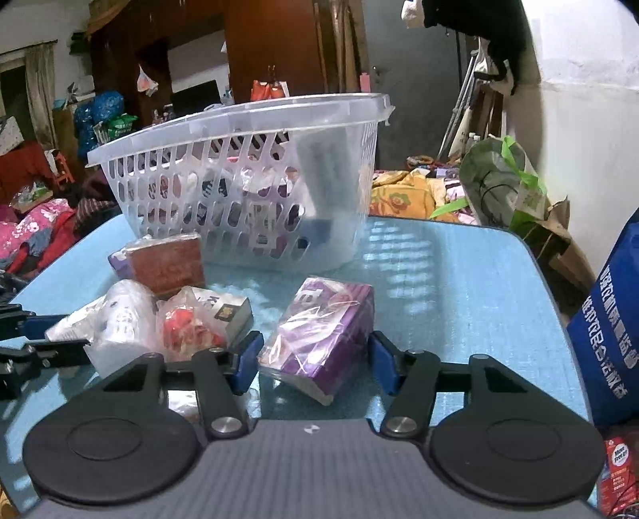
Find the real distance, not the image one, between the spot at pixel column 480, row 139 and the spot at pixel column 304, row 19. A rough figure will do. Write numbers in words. One hundred sixty-three centimetres.
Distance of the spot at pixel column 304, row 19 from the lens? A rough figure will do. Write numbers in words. One hundred sixty-nine centimetres.
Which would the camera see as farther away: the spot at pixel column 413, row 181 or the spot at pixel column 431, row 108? The spot at pixel column 431, row 108.
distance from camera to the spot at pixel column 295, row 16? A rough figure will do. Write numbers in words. One hundred sixty-eight centimetres.
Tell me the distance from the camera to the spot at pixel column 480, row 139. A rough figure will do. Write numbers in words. One hundred eighteen centimetres.
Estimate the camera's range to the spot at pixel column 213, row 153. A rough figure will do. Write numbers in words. Nineteen centimetres.
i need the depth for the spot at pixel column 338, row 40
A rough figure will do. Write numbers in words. Two hundred one centimetres.
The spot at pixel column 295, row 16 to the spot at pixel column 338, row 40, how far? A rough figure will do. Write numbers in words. Forty-eight centimetres.
